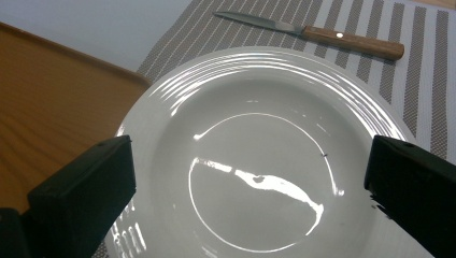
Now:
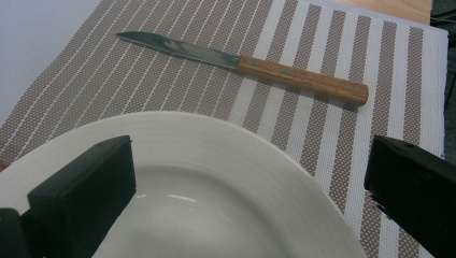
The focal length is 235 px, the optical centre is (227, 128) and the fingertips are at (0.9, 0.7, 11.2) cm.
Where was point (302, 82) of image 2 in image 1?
[353, 42]
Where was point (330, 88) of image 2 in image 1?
[374, 46]
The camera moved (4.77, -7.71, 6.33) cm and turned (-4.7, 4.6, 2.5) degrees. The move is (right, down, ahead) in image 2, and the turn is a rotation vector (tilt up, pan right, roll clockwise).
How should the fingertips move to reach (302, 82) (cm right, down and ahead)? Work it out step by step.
In image 1: (353, 42)
Lens distortion: small
With the camera's turn undone = (353, 42) rotated by (4.7, -4.6, -2.5) degrees = (329, 18)
Parallax in y = 18 - 82 = -64 px
Pixels from centre = 18 - 128 = -110 px
Depth = (focal length * move down - pixels from centre * move ahead) / parallax = (235 * (-7.71) - (-110) * 6.33) / (-64) = (-1811.85 - (-696.3)) / (-64) = -1115.55 / (-64) = 17.4 cm
Right of the camera = (x - centre x) * depth / focal length = (302 - 227) * 17.4 / 235 = 5.6 cm
Down from the camera = (y - centre y) * depth / focal length = (82 - 128) * 17.4 / 235 = -3.4 cm
Offset = (right, down, depth) - fingertips = (5.6, -3.4, 17.4) - (0.9, 0.7, 11.2) = (4.7, -4.1, 6.2) cm
If I closed now, would that point be between the fingertips? no
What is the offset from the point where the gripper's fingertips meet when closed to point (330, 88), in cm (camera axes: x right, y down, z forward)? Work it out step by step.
In image 1: (374, 46)
Lens distortion: small
With the camera's turn undone = (374, 46) rotated by (4.7, -4.6, -2.5) degrees = (349, 22)
Parallax in y = 22 - 88 = -66 px
Pixels from centre = 22 - 128 = -106 px
Depth = (focal length * move down - pixels from centre * move ahead) / parallax = (235 * (-7.71) - (-106) * 6.33) / (-66) = (-1811.85 - (-670.98)) / (-66) = -1140.87 / (-66) = 17.3 cm
Right of the camera = (x - centre x) * depth / focal length = (330 - 227) * 17.3 / 235 = 7.6 cm
Down from the camera = (y - centre y) * depth / focal length = (88 - 128) * 17.3 / 235 = -2.9 cm
Offset = (right, down, depth) - fingertips = (7.6, -2.9, 17.3) - (0.9, 0.7, 11.2) = (6.7, -3.6, 6.1) cm
If I closed now, would that point be between the fingertips? no
